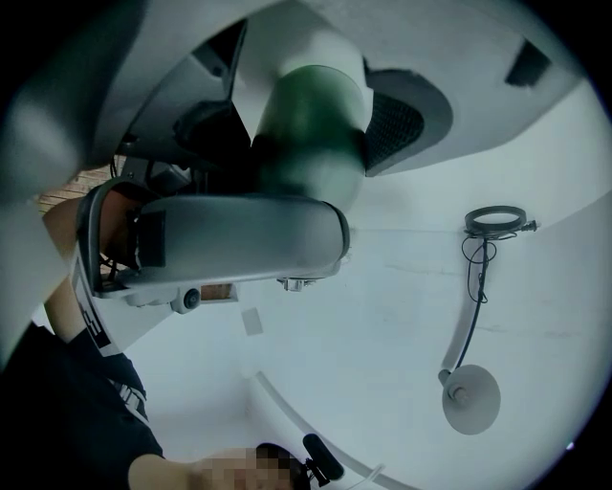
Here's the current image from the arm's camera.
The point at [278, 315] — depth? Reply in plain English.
956 mm or so.
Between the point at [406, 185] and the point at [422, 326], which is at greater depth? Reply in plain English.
The point at [406, 185] is further away.
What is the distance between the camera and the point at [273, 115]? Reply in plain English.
Around 83 mm.
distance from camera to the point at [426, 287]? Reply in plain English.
Approximately 387 mm.
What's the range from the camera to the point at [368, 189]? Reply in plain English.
About 568 mm from the camera.
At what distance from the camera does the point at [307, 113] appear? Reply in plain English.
Estimated at 78 mm.
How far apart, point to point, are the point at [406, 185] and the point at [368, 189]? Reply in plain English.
Approximately 160 mm.
